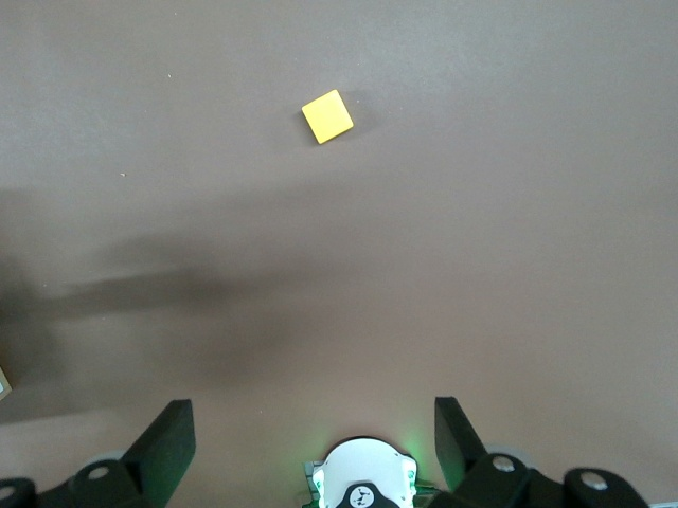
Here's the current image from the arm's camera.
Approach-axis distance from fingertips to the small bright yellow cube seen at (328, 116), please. 37.7 cm.
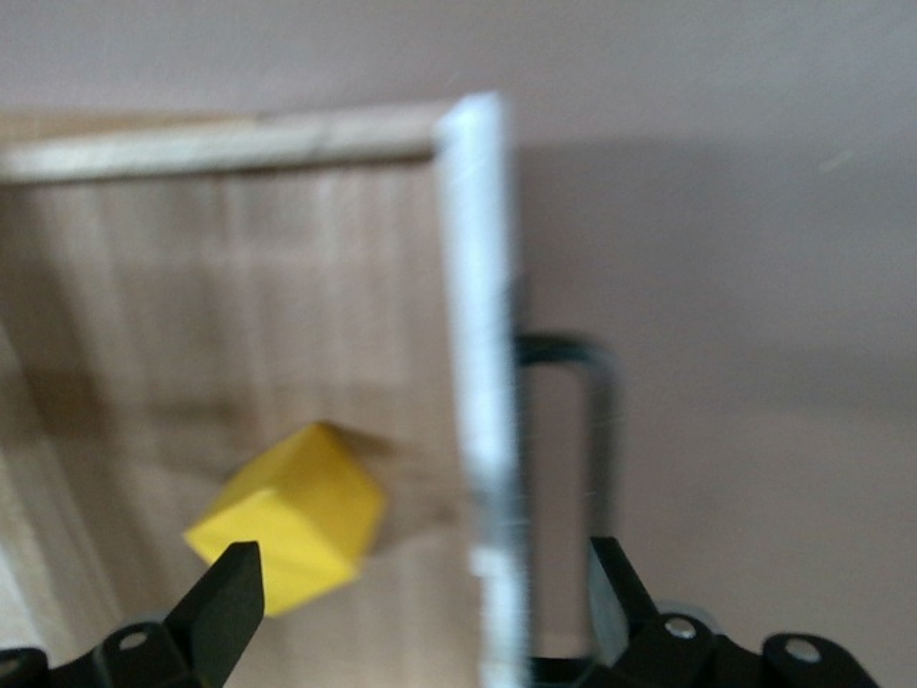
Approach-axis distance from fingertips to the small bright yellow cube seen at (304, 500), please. 5.3 cm.
